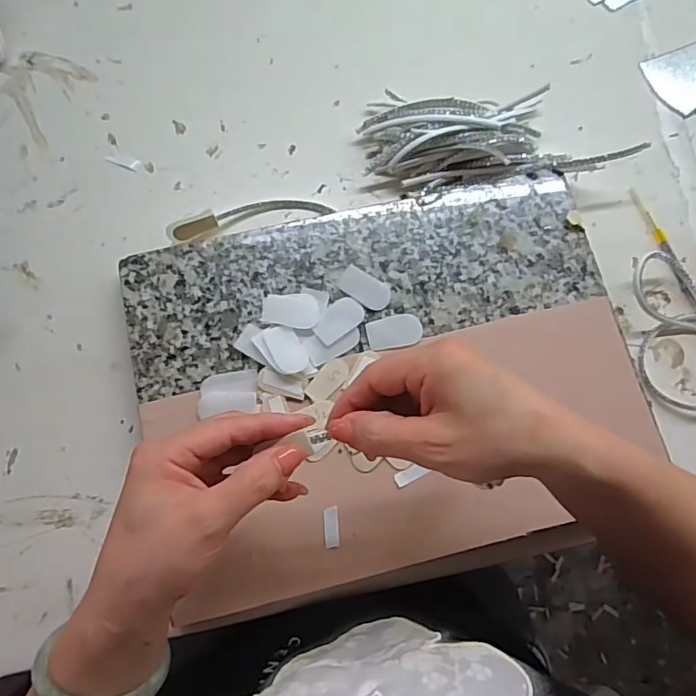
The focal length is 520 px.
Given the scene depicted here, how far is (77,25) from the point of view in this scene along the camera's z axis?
49.9 cm

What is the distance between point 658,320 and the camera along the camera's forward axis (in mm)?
436

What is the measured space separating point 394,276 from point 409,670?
0.273 metres

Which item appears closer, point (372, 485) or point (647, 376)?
point (372, 485)

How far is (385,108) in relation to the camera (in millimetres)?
473

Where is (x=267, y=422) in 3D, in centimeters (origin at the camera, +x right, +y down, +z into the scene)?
(-4.4, 4.0, 28.4)

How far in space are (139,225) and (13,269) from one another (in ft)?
0.361

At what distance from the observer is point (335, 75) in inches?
19.51

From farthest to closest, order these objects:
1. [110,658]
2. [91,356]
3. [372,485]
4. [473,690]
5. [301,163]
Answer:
1. [301,163]
2. [91,356]
3. [372,485]
4. [110,658]
5. [473,690]

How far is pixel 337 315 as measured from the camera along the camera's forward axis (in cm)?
40.9

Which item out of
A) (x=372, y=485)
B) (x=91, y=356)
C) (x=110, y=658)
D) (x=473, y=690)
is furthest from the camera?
(x=91, y=356)

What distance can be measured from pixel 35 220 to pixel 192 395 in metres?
0.221

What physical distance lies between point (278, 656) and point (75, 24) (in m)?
0.581

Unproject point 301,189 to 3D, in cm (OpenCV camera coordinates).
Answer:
(-4.2, -14.2, 46.6)

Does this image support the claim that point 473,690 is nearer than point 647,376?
Yes

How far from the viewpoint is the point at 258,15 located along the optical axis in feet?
1.660

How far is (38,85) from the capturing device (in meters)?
0.486

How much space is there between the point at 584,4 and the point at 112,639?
65.2 centimetres

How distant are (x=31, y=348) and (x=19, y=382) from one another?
0.094 feet

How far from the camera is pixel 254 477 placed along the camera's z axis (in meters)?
0.262

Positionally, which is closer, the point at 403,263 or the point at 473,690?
the point at 473,690

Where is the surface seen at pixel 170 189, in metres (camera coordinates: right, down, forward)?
(-0.157, -0.141, 0.464)

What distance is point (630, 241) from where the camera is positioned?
45.8 cm
